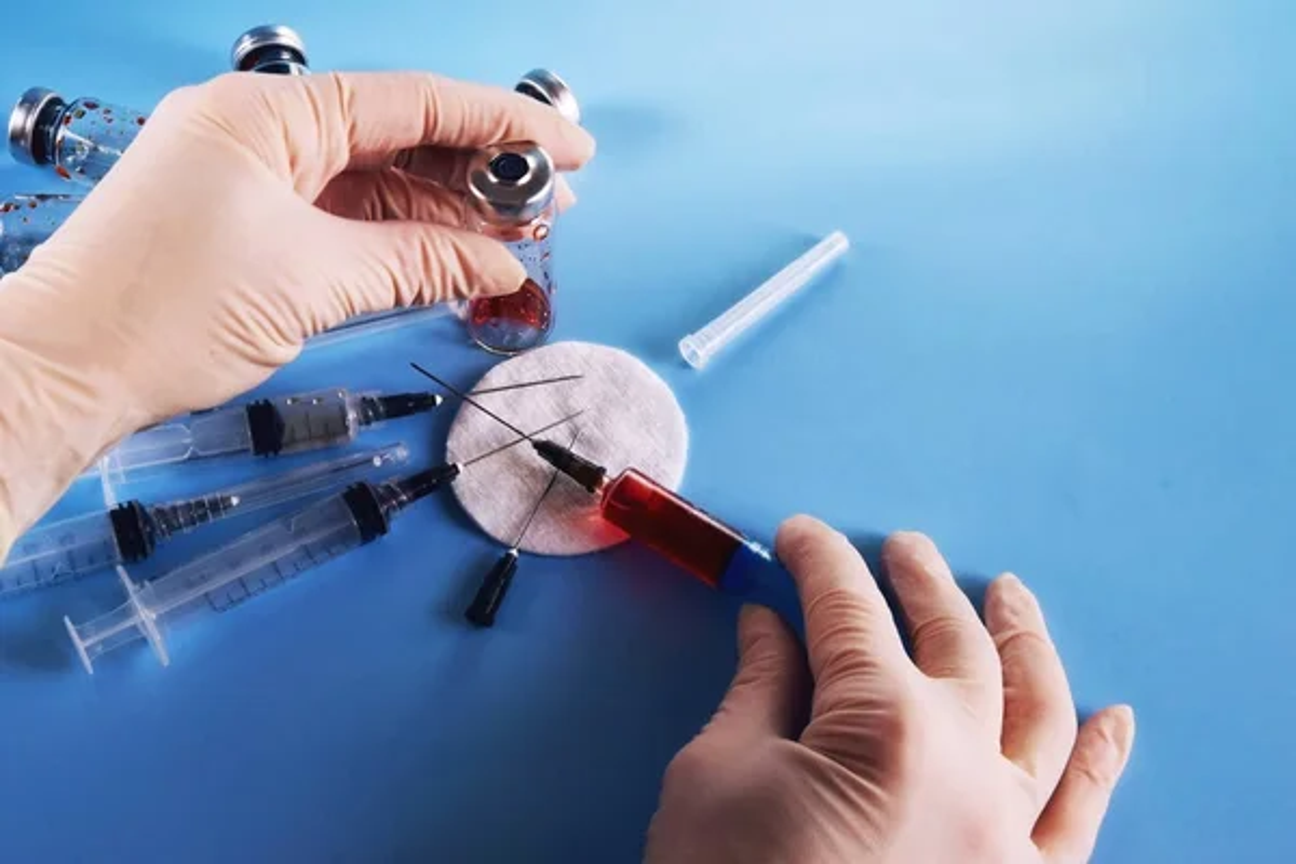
**Question:** i need the depth for the syringe needle located at (506, 567)
I need it in mm.
**Answer:** 358 mm

**Question:** camera to the plastic needle cap located at (761, 301) distance pls
I need it in mm.
**Answer:** 400 mm

**Question:** How far from the camera would you say the vial metal cap located at (510, 182) is? I need it in mm.
**Answer:** 334 mm

